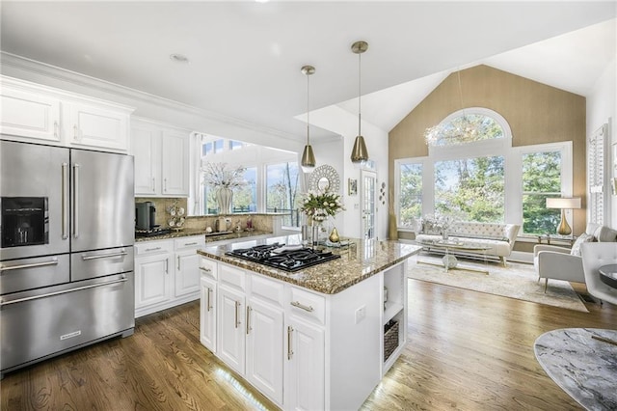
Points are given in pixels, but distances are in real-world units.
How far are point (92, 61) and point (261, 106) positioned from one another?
184 centimetres

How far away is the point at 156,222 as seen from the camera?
150 inches

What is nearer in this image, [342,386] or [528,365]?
[342,386]

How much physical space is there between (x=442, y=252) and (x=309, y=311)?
5.72m

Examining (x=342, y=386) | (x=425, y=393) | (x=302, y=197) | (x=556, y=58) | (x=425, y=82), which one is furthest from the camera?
(x=425, y=82)

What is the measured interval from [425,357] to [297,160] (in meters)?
4.59

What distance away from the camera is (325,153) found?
5.66 m

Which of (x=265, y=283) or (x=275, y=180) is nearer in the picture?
(x=265, y=283)

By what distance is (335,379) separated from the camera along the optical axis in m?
1.51

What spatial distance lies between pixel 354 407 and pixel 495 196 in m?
6.37

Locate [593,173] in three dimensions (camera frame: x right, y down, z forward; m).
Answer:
(5.02, -0.57, 4.66)

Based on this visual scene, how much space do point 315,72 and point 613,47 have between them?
4.17m

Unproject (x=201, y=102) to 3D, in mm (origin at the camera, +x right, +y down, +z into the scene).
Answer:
(-1436, -1372, 3529)

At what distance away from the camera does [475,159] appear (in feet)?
21.4

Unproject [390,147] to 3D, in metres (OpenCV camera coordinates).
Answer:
(2.42, -1.71, 7.75)

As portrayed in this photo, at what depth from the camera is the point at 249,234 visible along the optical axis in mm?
4336

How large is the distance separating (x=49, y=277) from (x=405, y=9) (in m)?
3.49

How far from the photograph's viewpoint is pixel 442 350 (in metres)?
2.45

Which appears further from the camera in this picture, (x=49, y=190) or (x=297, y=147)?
(x=297, y=147)

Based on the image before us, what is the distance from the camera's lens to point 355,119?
570cm

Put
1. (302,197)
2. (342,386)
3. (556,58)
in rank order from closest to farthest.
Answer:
(342,386) → (302,197) → (556,58)

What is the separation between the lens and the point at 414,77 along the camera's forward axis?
2932mm

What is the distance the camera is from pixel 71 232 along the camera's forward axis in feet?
7.57
